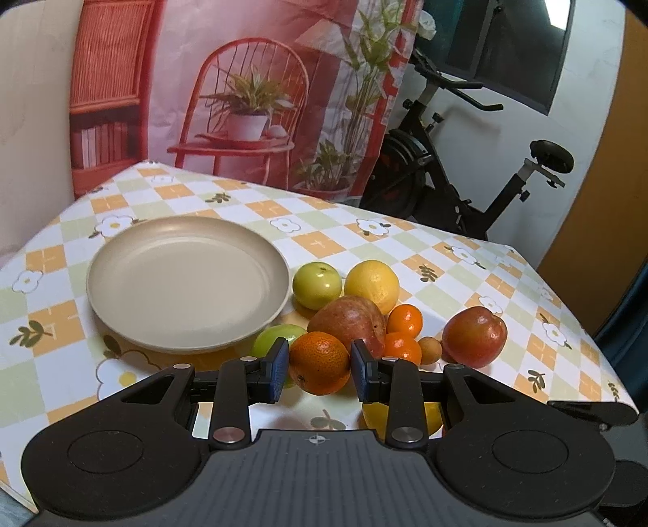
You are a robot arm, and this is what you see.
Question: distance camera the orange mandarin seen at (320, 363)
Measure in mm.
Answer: 149 millimeters

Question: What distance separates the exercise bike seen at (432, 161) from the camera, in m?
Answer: 1.264 meters

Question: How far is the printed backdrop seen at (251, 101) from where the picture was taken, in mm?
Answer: 792 millimeters

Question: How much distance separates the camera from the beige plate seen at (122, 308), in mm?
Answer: 221 millimeters

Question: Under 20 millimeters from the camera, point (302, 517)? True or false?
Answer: false

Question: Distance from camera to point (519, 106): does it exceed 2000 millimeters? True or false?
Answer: false

